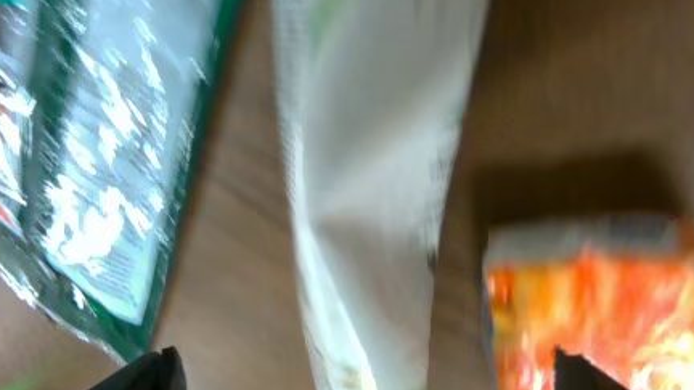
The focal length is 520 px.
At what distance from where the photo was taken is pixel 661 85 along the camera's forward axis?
12.2cm

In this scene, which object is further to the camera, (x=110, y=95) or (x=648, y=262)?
(x=110, y=95)

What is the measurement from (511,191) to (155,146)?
0.412 feet

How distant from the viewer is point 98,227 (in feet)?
0.724

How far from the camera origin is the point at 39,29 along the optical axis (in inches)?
7.38

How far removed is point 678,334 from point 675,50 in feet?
0.216

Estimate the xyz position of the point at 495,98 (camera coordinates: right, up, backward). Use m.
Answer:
(0.040, 0.026, -0.141)

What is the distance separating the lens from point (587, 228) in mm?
136

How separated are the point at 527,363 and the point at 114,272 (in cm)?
17.7

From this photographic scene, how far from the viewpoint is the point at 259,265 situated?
201mm

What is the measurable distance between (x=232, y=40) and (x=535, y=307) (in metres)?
0.121

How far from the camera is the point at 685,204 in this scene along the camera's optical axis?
0.422 feet

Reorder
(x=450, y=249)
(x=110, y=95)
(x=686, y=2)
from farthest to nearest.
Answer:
(x=110, y=95) → (x=450, y=249) → (x=686, y=2)

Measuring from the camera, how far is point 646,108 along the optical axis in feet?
0.411

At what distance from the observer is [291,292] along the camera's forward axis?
0.652 feet

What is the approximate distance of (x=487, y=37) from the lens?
13.6 centimetres

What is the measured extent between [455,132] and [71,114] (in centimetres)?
14.8

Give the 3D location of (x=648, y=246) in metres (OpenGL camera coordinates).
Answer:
(0.071, -0.012, -0.121)

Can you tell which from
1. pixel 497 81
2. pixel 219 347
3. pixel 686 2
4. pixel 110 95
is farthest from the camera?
pixel 219 347

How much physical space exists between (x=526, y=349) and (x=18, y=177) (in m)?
0.214

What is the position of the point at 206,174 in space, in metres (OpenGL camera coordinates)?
(-0.053, 0.008, -0.197)

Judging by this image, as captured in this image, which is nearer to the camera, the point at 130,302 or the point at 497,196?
the point at 497,196
